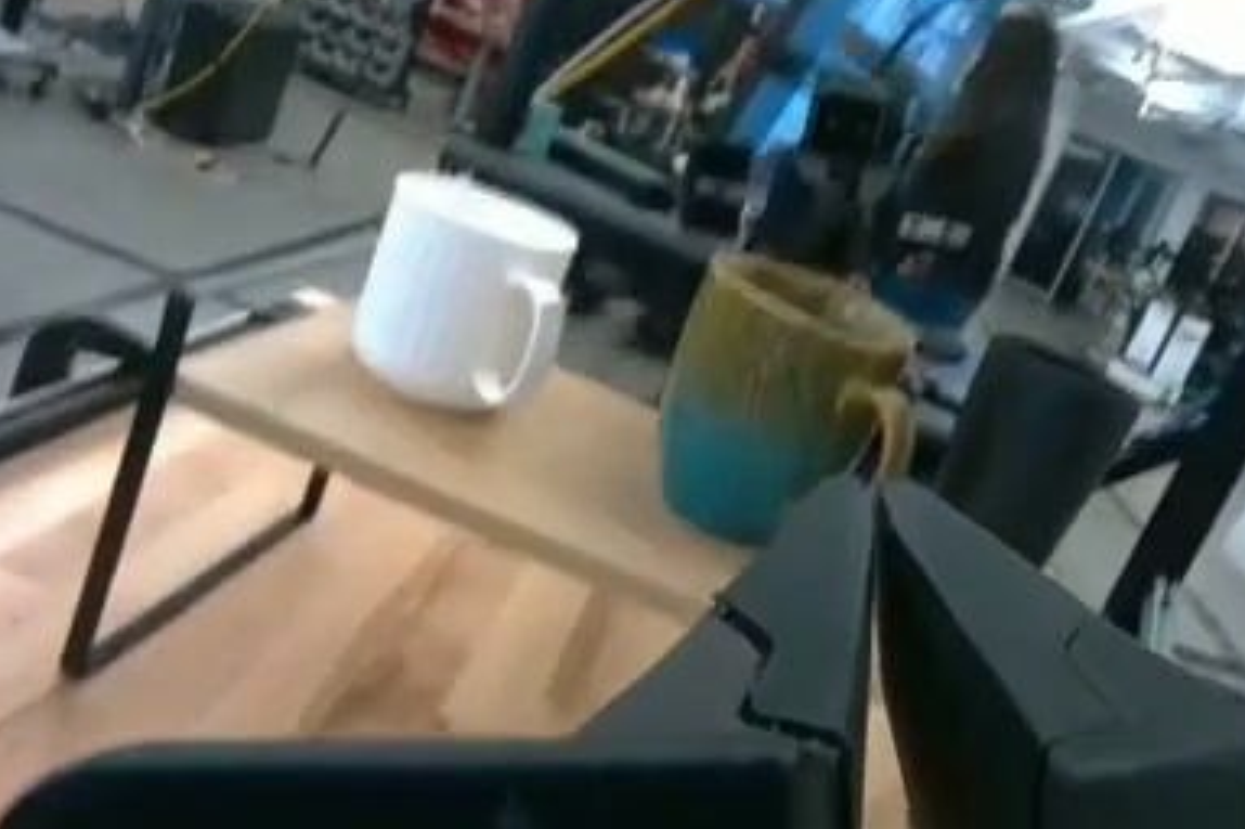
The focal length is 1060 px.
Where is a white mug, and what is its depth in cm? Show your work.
Location: (459, 310)
Opposite edges: (433, 405), (498, 194)
Size in pixels = sqrt((498 - 433)^2 + (405 - 194)^2) = 221 px
Real size: about 10.5 cm
Distance from the camera = focal length * real size / size in pixels = 1060 * 10.5 / 221 = 50.4 cm
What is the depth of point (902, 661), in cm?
8.8
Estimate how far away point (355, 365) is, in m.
0.513
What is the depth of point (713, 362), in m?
0.462
